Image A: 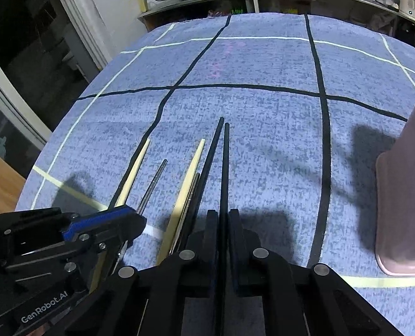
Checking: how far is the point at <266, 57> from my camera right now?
Maybe 21.3 cm.
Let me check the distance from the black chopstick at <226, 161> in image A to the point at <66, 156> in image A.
I'd say 21.7 cm.
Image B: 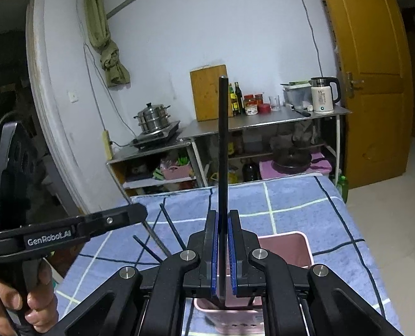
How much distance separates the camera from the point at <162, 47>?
Looks like 142.4 cm.
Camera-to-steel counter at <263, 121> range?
It's roughly 120.7 cm from the lens.
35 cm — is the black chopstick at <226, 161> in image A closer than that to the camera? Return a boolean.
true
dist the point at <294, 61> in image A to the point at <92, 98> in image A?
Looks like 31.6 cm.
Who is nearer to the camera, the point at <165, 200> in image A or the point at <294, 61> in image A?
It looks like the point at <165, 200> in image A is nearer.
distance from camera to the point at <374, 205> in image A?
It's 9.7 cm away.
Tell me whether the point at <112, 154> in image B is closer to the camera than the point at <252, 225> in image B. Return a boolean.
false
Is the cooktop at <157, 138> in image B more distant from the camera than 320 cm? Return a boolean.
false
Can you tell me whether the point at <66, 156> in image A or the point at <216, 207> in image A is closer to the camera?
The point at <216, 207> in image A is closer.
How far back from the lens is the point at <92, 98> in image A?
Looks like 27.9 cm.
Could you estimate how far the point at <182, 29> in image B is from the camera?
It's about 133.0 cm away.
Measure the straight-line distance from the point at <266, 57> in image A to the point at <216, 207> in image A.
Straight line: 20.0 cm.
